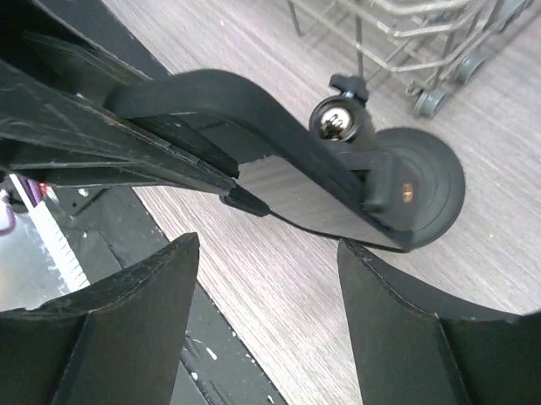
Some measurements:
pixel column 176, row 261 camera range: 5 in.
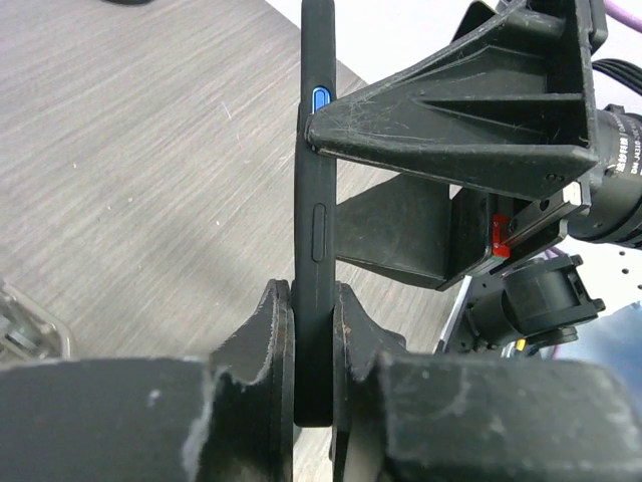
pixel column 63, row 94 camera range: 17 in.
